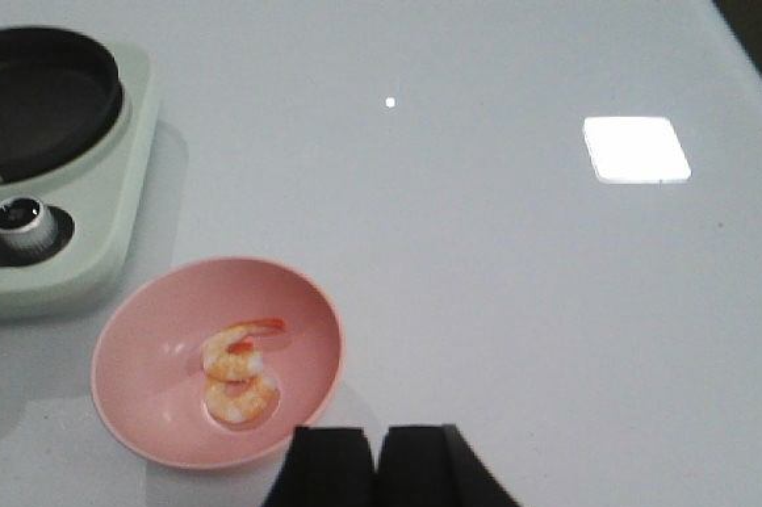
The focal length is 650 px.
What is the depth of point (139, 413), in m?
0.356
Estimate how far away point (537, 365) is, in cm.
41.0
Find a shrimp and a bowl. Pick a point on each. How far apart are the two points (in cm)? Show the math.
Shrimp: at (229, 407), depth ≈ 37.7 cm
Bowl: at (147, 374), depth ≈ 37.5 cm
Gap across the image ≈ 5.0 cm
Depth gap = 37.7 − 37.5 = 0.2 cm
Straight-line distance = √(gap across the image² + depth gap²) = √(5.0² + 0.2²) = 5.0 cm
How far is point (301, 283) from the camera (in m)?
0.380
